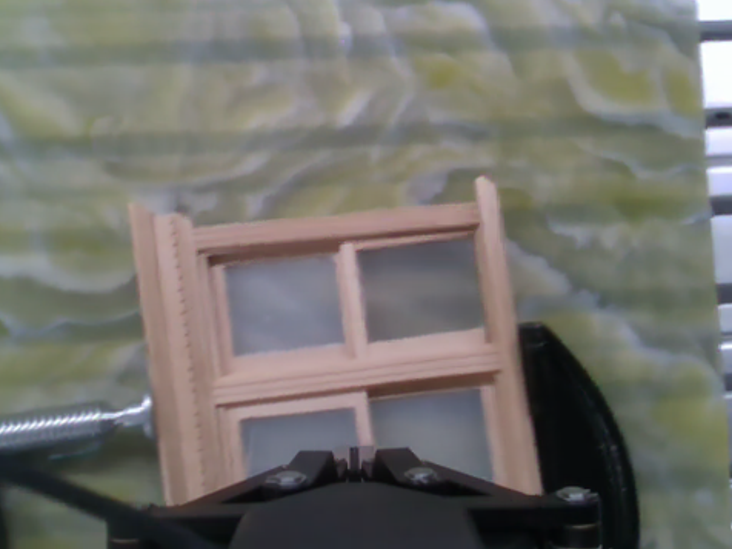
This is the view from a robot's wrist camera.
(1) Estimate depth: pixel (196, 412). Measure in centimeters. Just the number.
Solution: 27.5
(2) What is the distance between the camera and pixel (680, 208) in centimeters? Just the number.
Solution: 30.6
(3) Work out how far pixel (39, 108) is from the camera's viewpoint. Measure in centimeters. Just the number.
Solution: 29.6
(4) Camera-to-pixel (45, 354) range in centimeters? Just the number.
Solution: 29.2
(5) What's the depth to pixel (300, 259) in centimeters? Just the number.
Solution: 29.2
(6) How far is pixel (300, 259) from pixel (680, 208) in centimeters? Just the number.
Solution: 16.8
